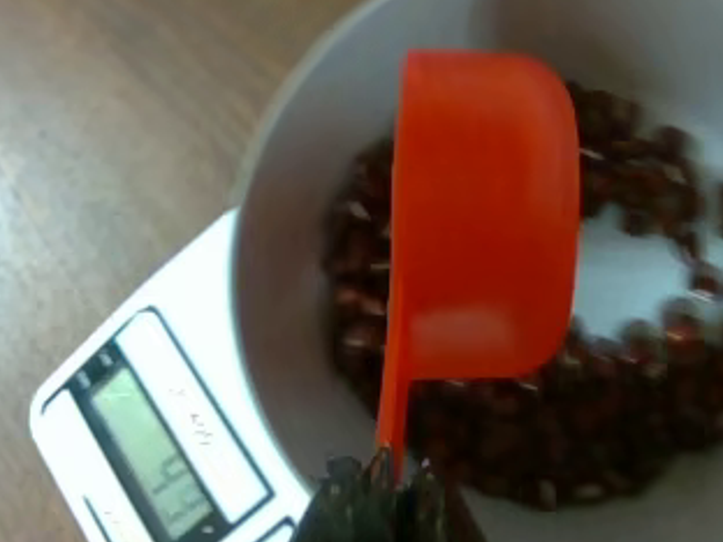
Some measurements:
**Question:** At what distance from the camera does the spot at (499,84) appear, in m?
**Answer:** 0.124 m

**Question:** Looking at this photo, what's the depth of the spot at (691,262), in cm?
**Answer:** 16.1 cm

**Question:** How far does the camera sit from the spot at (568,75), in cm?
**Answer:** 16.6 cm

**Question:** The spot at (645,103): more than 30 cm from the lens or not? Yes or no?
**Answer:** no

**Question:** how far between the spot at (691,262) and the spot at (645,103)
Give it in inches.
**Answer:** 1.5 in

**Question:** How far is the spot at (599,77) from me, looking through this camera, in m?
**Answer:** 0.164 m

